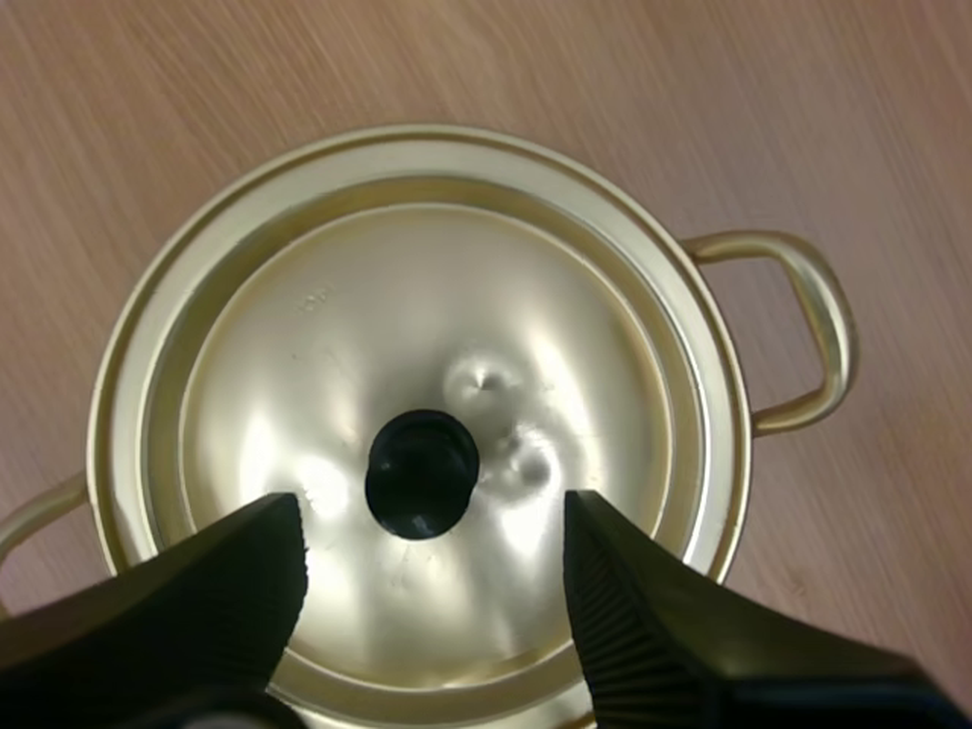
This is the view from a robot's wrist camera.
the small black knob_width:
2.5 cm
true distance the small black knob seen at <422, 459> to the lid seen at <410, 307>:
4.1 cm
the lid distance from viewpoint:
15.3 cm
